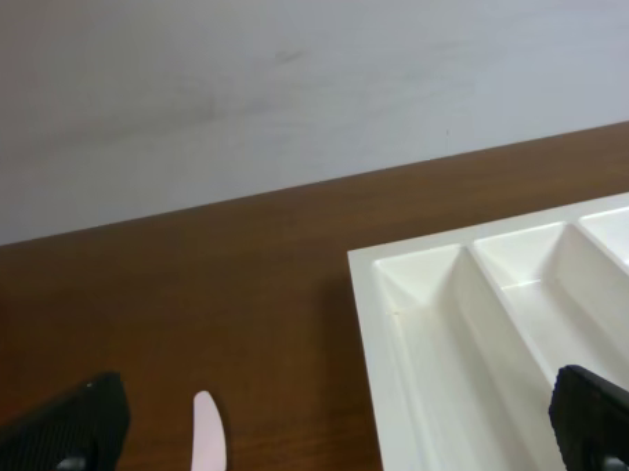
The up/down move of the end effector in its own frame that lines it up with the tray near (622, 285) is 0.082 meters down.
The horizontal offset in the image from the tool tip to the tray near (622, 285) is 0.178 meters to the right.
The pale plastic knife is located 0.230 meters from the end effector's fingertips.
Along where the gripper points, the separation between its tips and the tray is 0.170 meters.
